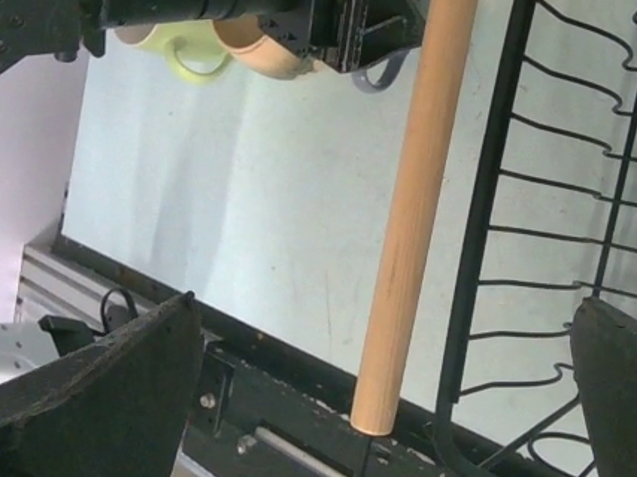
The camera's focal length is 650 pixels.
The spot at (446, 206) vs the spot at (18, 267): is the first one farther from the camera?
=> No
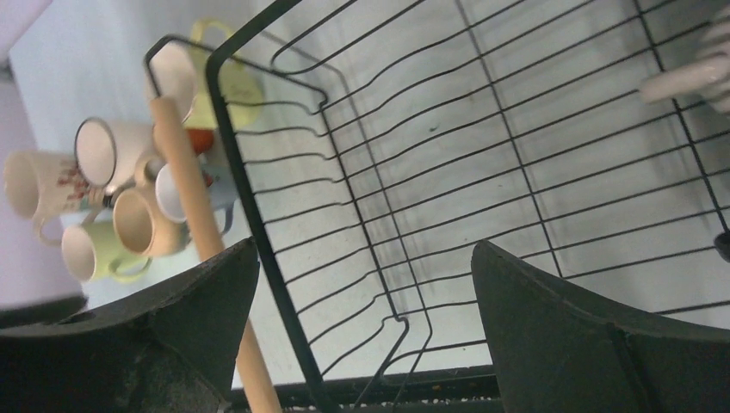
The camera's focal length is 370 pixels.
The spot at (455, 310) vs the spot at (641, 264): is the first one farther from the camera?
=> Yes
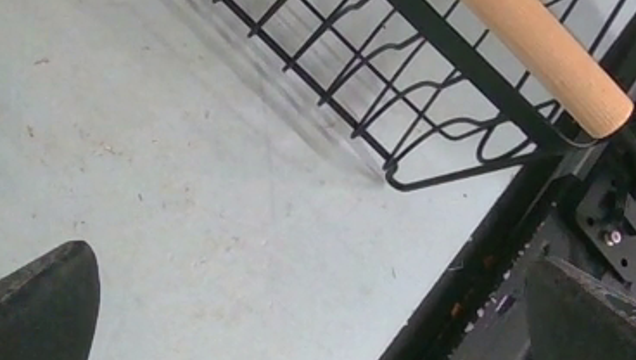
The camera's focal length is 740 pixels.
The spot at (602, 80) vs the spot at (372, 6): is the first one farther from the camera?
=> No
